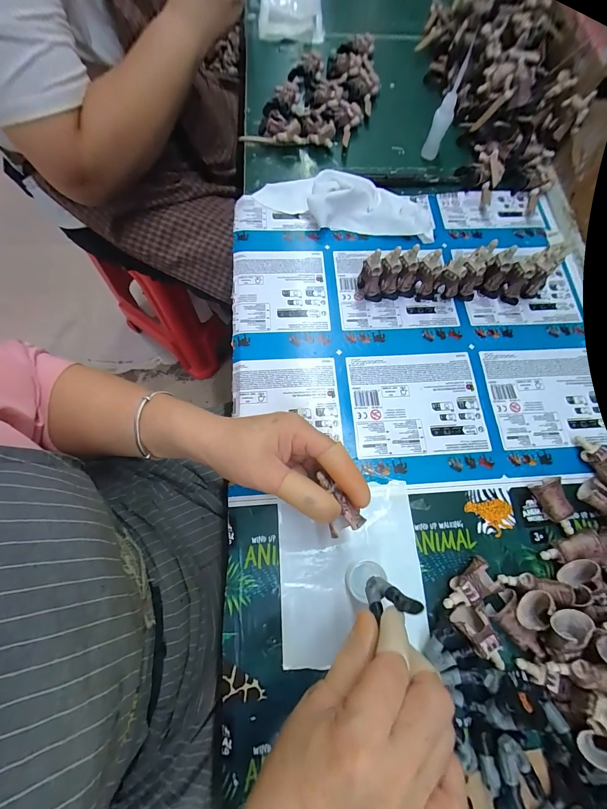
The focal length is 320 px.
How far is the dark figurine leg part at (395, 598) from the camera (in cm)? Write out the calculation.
Endpoints: (368, 579), (421, 613)
Physical size ≈ 4.5 cm
Size in the image = √((421 - 368)² + (613 - 579)²) = 63 px
Depth = focal length · physical size / size in the image = 320 · 4.5 / 63 = 22.9 cm
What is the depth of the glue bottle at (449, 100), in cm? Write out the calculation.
Endpoints: (472, 38), (427, 160)
Physical size ≈ 16.2 cm
Size in the image = √((472 - 427)² + (160 - 38)²) = 130 px
Depth = focal length · physical size / size in the image = 320 · 16.2 / 130 = 39.9 cm
